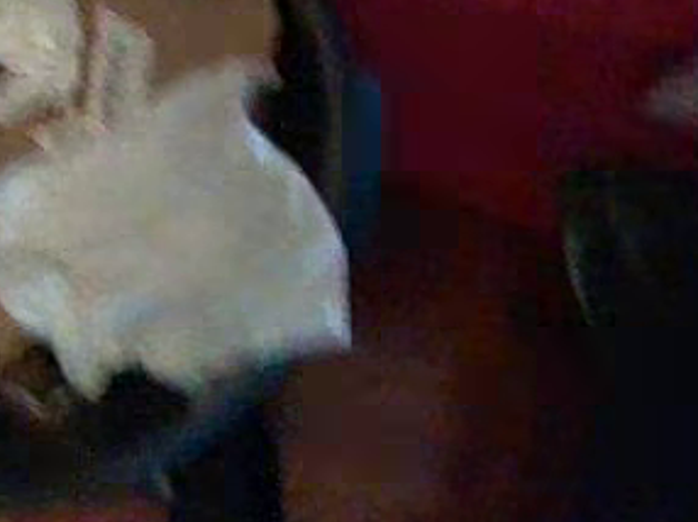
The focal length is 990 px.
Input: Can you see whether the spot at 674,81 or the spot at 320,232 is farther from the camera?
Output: spot at 674,81
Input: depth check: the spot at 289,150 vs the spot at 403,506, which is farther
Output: spot at 403,506
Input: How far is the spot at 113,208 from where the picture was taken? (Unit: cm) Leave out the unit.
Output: 43.2
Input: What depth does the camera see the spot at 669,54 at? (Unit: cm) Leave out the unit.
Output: 43.1
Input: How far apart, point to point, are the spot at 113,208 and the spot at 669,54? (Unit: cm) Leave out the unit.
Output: 24.9
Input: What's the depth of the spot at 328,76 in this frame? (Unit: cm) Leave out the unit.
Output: 37.9
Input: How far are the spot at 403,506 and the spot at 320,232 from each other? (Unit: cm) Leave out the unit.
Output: 34.4
